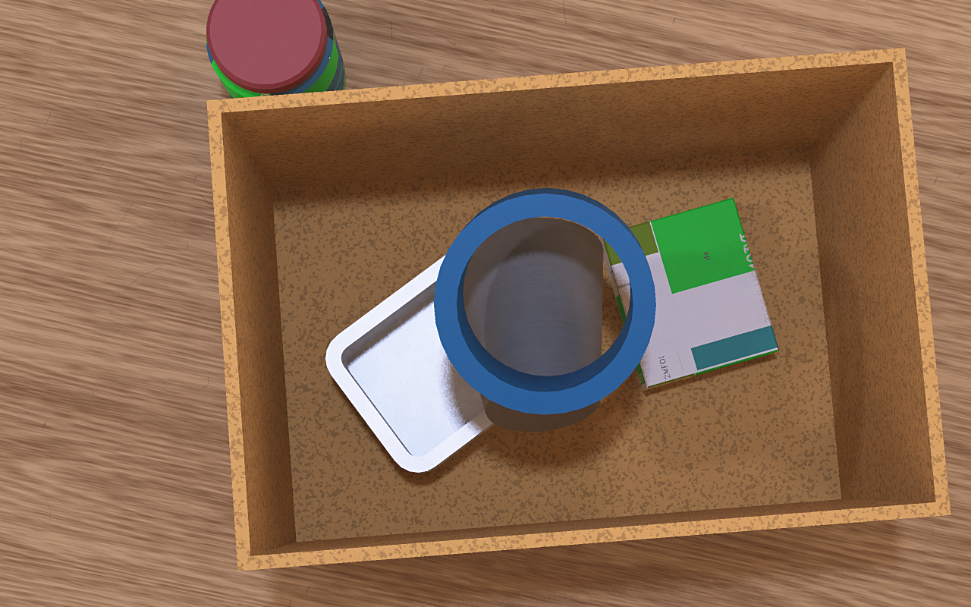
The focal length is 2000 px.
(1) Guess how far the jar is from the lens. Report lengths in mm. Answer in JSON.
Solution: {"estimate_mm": 961}
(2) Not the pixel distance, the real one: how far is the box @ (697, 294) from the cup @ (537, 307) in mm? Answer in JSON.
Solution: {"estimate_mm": 141}
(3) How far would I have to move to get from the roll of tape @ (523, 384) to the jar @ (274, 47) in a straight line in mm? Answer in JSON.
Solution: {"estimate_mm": 214}
